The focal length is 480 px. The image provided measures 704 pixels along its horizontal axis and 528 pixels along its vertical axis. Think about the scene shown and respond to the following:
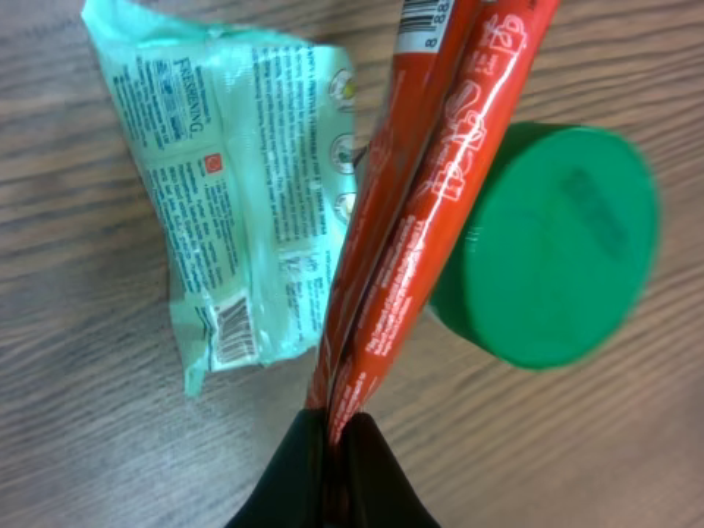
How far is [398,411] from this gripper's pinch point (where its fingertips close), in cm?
13.7

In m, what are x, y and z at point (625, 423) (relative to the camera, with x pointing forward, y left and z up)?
(0.297, -0.170, -0.099)

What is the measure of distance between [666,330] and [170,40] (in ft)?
1.012

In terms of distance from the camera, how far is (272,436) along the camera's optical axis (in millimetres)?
201

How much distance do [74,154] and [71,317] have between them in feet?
0.179

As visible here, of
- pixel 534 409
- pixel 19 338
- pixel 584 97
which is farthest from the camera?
pixel 534 409

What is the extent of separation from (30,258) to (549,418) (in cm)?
26.0

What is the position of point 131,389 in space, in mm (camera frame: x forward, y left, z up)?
(173, 82, -46)

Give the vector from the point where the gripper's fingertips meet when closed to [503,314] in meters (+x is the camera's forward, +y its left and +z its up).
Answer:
(0.028, -0.041, 0.021)

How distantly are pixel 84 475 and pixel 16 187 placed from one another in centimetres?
10.7

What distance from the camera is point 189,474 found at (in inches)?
7.52

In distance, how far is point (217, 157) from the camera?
14.0 cm

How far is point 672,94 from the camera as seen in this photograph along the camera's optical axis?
0.245m

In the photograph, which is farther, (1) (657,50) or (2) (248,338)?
(1) (657,50)

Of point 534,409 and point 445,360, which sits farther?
point 534,409

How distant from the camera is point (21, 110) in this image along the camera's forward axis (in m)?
0.140

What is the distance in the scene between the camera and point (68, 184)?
15.0 cm

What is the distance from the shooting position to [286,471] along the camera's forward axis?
68 millimetres

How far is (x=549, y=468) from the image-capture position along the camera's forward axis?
0.916 feet

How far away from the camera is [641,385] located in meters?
0.294

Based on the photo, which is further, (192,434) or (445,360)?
(445,360)

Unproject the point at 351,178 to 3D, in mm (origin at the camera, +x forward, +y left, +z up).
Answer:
(157, 0, 28)

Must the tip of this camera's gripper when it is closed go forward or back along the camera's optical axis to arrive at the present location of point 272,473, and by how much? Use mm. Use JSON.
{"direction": "back", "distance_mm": 27}

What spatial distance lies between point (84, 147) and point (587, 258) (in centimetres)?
15.4

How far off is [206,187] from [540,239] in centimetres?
9.5

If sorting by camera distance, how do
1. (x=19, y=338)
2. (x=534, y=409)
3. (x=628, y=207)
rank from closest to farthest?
(x=628, y=207) → (x=19, y=338) → (x=534, y=409)

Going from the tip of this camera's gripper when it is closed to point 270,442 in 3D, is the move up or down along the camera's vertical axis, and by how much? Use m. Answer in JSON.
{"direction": "down", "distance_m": 0.041}
